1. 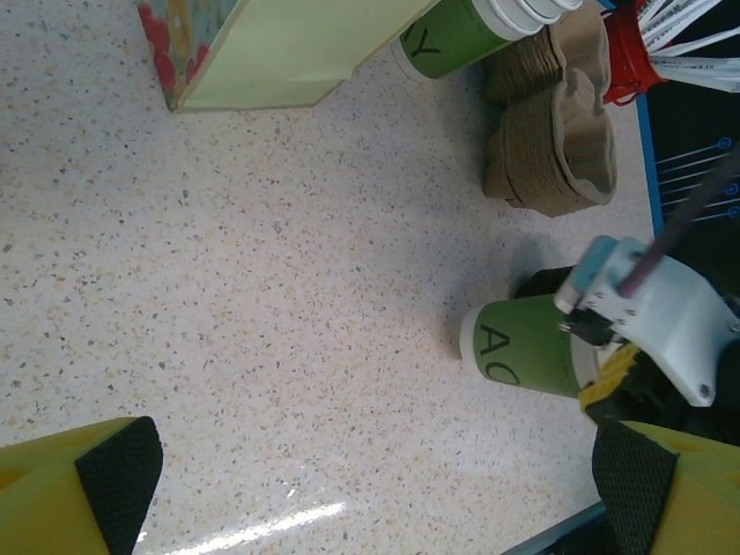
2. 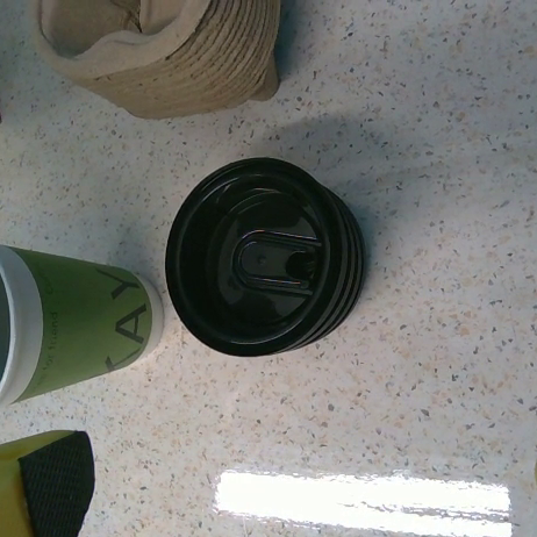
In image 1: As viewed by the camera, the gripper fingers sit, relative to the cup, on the left.
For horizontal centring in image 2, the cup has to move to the right.
